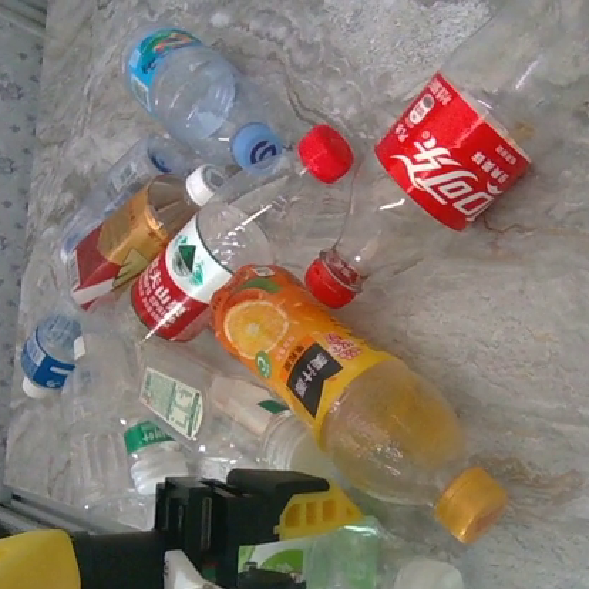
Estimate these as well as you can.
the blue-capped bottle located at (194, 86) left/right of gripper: left
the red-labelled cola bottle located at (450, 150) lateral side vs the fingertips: right
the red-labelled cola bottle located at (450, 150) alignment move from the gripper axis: right 2.0 inches and up 1.8 inches
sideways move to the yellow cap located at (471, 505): right 2.3 inches
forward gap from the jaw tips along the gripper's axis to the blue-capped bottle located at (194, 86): 14.4 inches
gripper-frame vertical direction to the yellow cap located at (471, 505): down
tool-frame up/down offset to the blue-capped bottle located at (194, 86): up 2.7 inches
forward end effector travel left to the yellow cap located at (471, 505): 4.4 inches
